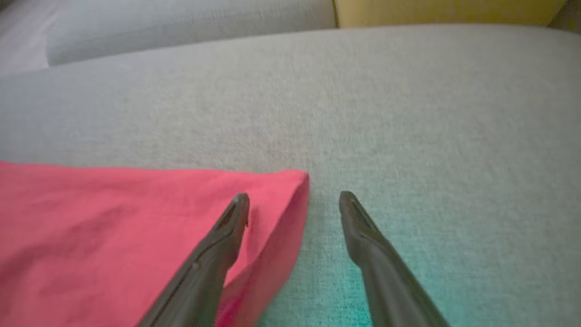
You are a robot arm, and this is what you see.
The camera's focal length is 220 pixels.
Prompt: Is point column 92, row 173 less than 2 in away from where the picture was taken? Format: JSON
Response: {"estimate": false}

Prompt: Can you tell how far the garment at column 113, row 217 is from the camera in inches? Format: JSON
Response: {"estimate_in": 4.9}

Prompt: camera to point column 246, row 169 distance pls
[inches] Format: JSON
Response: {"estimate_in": 5.5}

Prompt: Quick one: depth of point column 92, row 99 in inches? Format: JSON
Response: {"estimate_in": 7.8}

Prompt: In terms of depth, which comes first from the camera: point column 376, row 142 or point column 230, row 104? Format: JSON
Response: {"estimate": "point column 376, row 142"}

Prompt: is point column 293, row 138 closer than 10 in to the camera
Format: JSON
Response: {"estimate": true}

